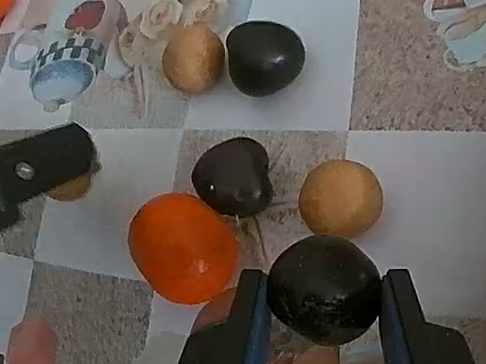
- How wide should I open the fingers to get around the dark fruit @ (323, 282)? Reply in plain English.
- Close to 2.6 cm.
- For this image, determine the depth of the dark fruit @ (323, 282). Reply in plain English.
- 11.3 cm from the camera.
